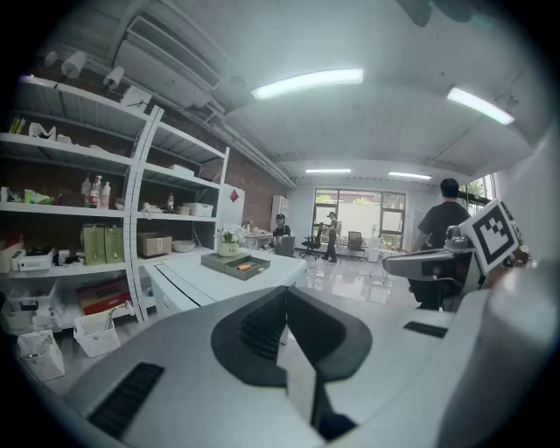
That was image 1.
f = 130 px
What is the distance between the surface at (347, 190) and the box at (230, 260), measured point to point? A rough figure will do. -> Approximately 5.1 meters.
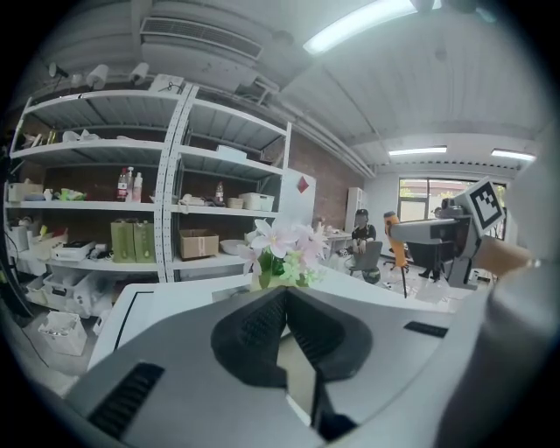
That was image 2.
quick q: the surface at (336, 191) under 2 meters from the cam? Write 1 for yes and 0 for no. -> 0
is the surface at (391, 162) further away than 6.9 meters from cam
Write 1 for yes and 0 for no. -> 0
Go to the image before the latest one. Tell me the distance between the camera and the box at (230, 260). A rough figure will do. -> Approximately 0.6 meters.
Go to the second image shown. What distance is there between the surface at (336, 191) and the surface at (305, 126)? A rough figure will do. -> Approximately 1.7 meters.
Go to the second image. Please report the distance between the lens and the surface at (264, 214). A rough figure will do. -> Approximately 1.2 meters.
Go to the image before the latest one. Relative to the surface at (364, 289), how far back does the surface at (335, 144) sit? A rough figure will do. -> Approximately 0.5 meters.
